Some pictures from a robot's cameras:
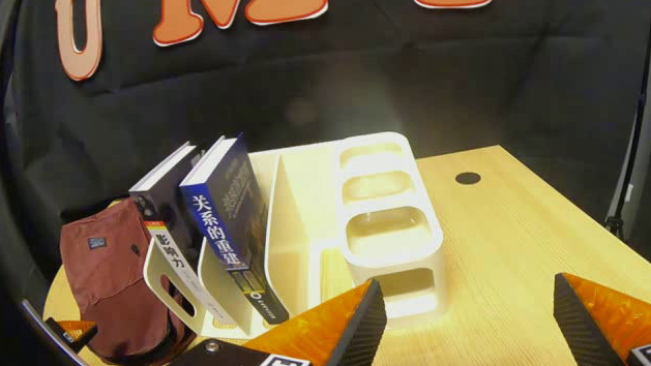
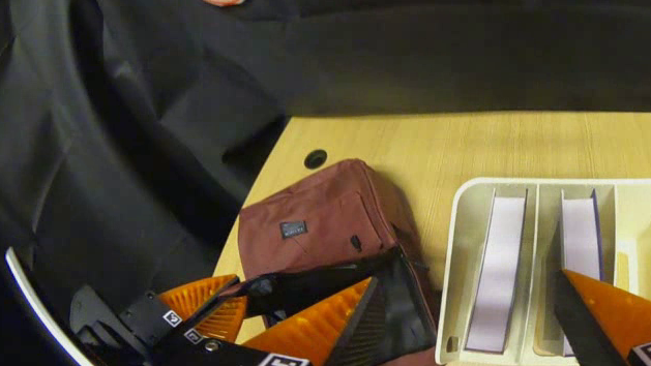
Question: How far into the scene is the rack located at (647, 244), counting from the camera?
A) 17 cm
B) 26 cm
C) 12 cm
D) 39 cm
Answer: B

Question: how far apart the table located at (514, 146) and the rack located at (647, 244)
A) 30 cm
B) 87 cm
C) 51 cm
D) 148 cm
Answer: A

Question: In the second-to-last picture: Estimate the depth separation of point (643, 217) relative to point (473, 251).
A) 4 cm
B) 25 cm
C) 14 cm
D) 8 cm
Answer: C

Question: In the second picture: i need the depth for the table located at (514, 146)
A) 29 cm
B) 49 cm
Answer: B

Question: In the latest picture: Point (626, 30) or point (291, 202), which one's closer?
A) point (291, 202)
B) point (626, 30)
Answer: B

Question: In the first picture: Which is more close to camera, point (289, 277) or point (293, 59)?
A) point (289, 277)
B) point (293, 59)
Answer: A

